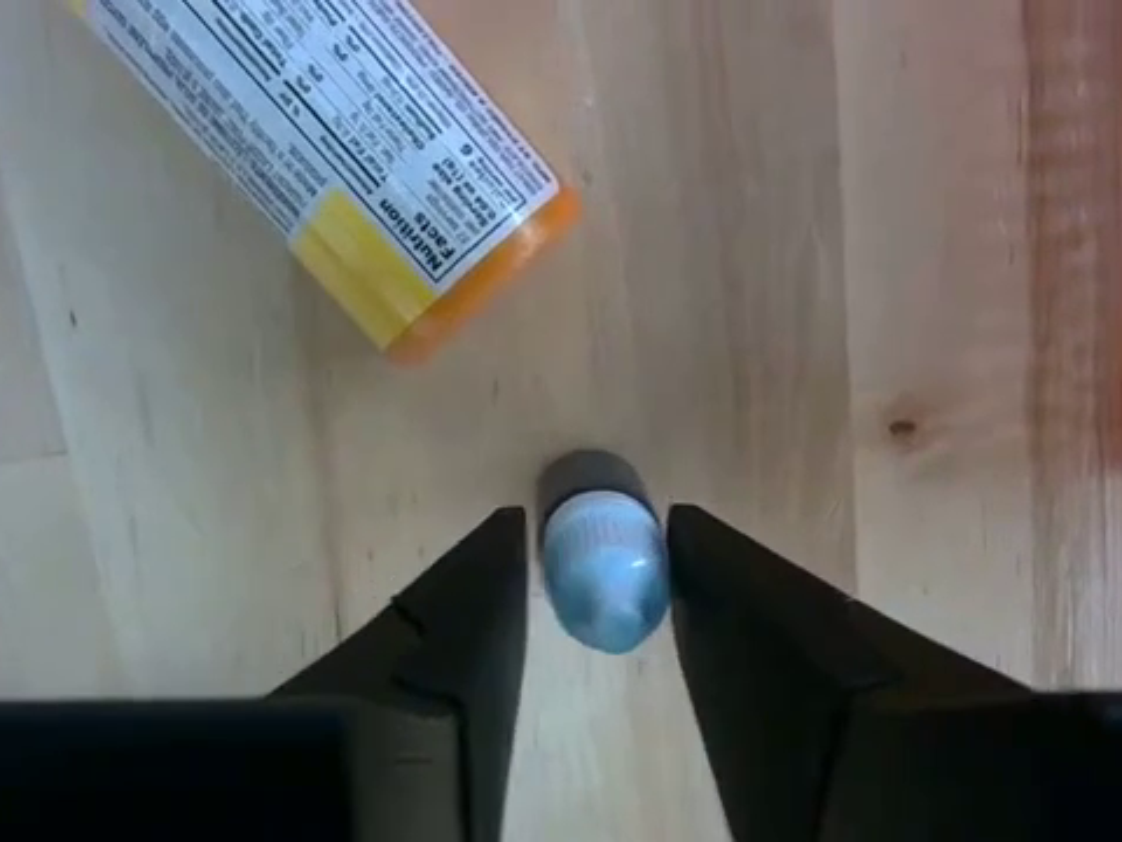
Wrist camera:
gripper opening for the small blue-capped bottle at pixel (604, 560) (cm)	1.6
